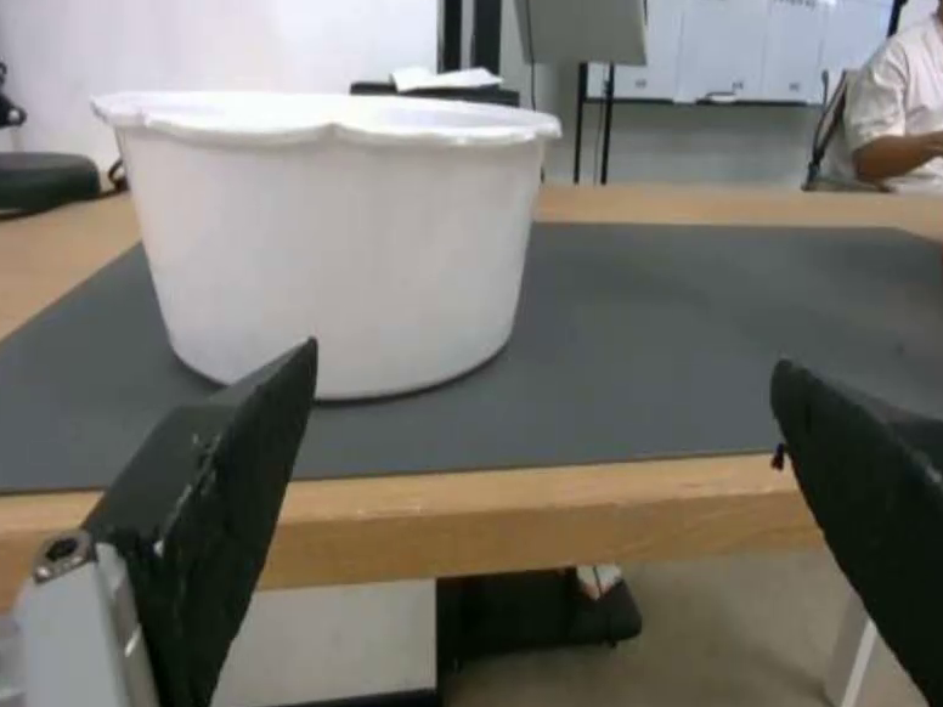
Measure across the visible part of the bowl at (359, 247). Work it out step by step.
Actual size ~ 17.9 cm
Endpoints: (144, 242), (525, 251)
Size in the image = sqrt((525 - 144)**2 + (251 - 242)**2) = 381 px
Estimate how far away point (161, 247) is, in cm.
26.0
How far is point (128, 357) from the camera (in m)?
0.304
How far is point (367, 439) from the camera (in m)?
0.254
